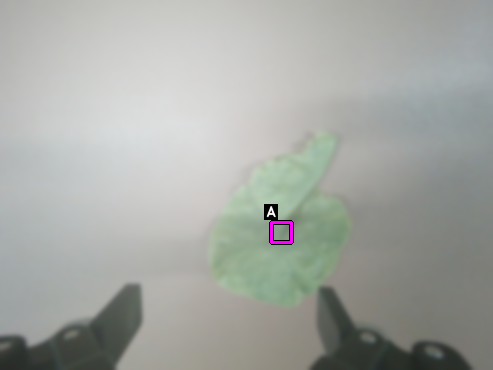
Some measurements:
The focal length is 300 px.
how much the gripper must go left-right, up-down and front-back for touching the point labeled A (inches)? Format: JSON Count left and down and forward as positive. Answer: {"left_in": -1.4, "down_in": -0.8, "forward_in": 2.9}
